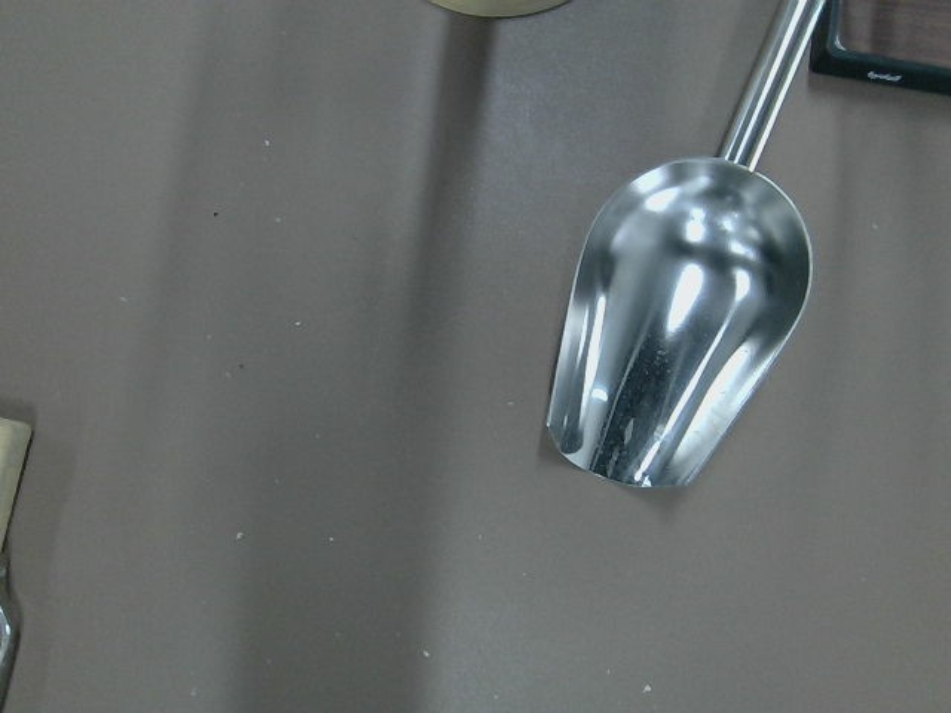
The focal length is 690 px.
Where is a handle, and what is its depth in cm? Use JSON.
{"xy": [800, 23], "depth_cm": 28.7}
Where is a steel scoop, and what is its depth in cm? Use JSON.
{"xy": [694, 274], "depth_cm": 29.9}
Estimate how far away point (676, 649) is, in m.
0.317
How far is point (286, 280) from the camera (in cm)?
33.3
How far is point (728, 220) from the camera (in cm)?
29.6
